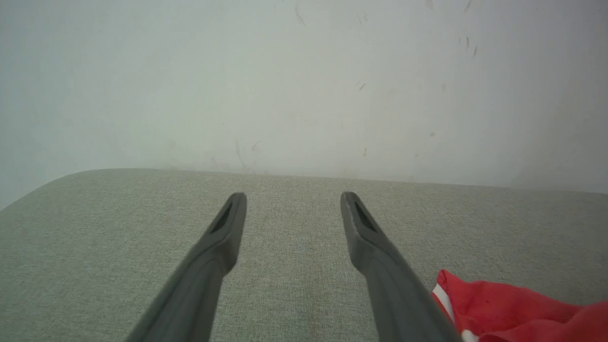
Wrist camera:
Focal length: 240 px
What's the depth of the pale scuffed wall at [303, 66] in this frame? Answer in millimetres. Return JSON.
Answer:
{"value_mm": 429}
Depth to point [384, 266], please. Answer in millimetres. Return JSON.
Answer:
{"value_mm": 72}
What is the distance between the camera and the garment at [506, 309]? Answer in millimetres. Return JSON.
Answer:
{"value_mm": 171}
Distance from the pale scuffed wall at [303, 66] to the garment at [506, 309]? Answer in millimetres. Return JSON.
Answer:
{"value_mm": 409}
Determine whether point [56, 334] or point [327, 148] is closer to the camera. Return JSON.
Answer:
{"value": "point [56, 334]"}
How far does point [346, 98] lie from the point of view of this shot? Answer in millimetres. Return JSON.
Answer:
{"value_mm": 455}
